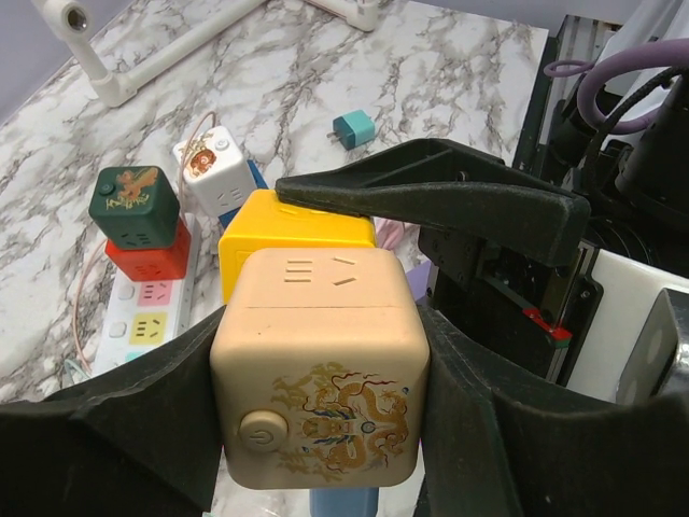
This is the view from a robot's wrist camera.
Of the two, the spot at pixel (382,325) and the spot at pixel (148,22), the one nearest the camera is the spot at pixel (382,325).
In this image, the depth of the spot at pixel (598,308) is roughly 0.15m.
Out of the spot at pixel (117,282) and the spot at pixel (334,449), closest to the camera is the spot at pixel (334,449).
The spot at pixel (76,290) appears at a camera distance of 0.48m.
